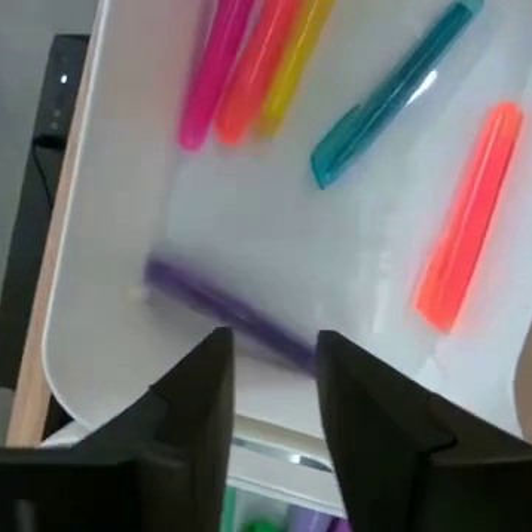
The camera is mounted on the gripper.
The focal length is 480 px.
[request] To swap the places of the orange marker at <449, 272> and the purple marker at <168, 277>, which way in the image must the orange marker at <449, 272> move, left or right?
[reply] Left.
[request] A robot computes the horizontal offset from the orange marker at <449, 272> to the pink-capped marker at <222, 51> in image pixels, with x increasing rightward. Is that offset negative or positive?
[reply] Negative.
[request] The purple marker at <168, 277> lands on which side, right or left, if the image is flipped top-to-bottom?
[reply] Left.
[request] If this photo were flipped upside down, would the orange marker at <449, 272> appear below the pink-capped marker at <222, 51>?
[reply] No.
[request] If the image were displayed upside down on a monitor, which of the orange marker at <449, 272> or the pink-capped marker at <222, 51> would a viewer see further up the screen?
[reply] The orange marker.
